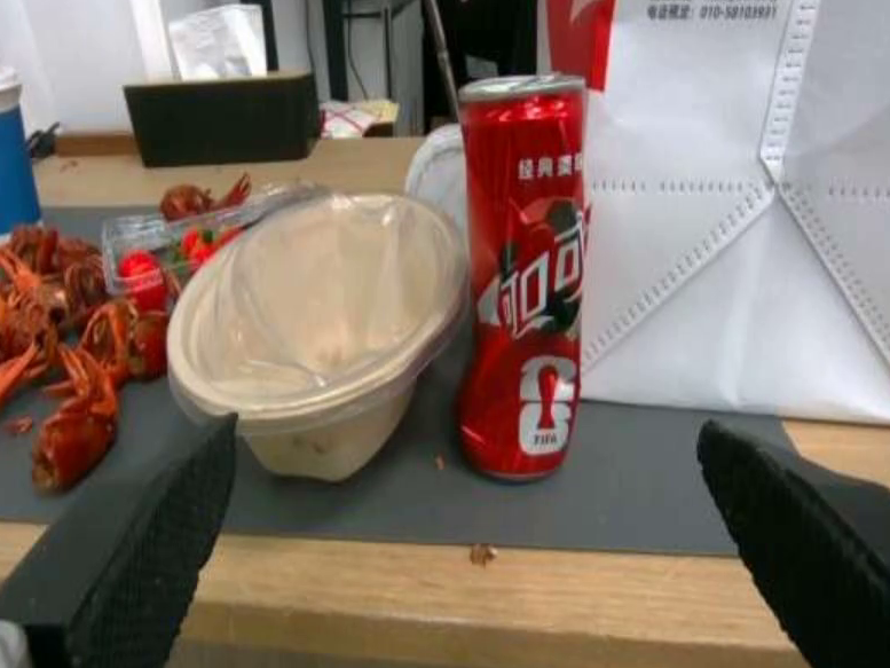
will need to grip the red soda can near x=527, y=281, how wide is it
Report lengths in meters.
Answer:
0.049 metres
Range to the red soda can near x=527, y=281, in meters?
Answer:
0.239 metres
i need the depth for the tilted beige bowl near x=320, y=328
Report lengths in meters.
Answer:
0.330 metres
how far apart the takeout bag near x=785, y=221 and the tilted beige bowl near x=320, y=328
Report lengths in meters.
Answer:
0.252 metres
